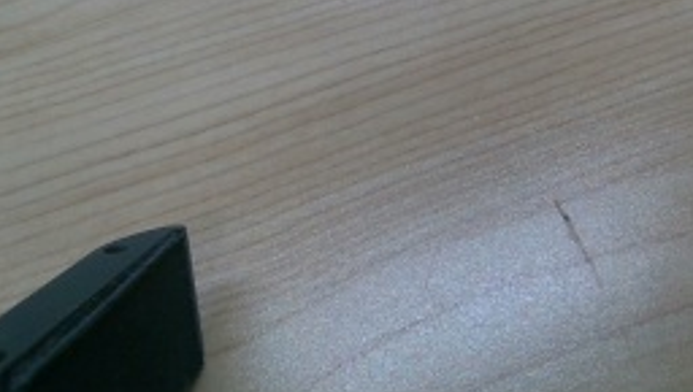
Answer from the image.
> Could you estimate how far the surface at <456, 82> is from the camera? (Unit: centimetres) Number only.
12.0
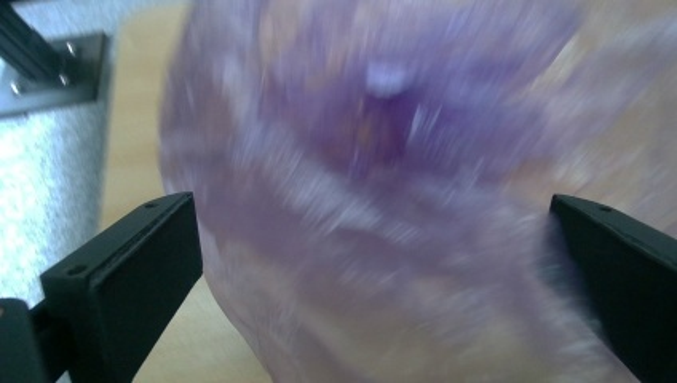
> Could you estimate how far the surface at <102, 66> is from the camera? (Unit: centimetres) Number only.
108.9
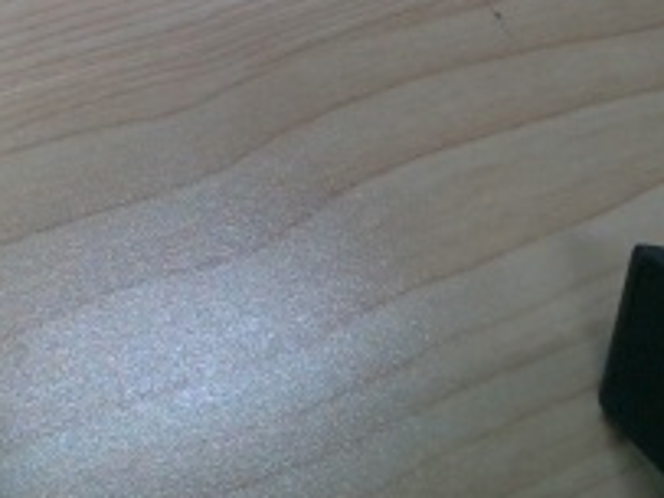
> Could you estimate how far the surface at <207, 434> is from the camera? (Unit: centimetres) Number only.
9.5
